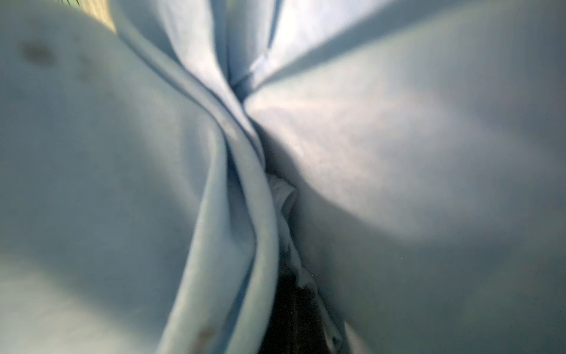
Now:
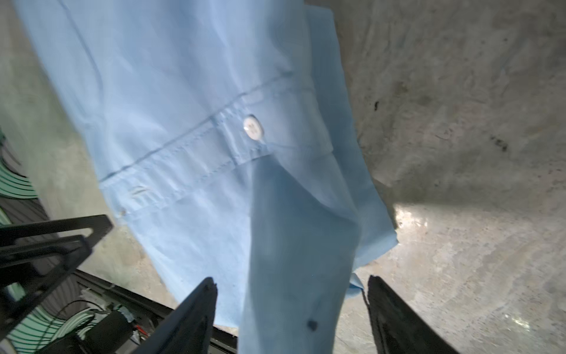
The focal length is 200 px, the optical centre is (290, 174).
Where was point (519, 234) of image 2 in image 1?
out of view
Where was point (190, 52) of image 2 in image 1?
out of view
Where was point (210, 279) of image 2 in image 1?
moved
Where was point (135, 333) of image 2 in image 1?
out of view
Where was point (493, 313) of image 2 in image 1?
out of view
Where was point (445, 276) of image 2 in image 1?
out of view
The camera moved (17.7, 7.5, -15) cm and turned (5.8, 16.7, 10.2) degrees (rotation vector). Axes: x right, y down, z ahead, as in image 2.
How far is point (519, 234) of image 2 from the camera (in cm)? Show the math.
In image 1: out of view, so can't triangulate
Depth ≈ 10.4 cm
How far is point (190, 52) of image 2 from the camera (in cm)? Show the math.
In image 1: out of view, so can't triangulate
Depth ≈ 9.6 cm
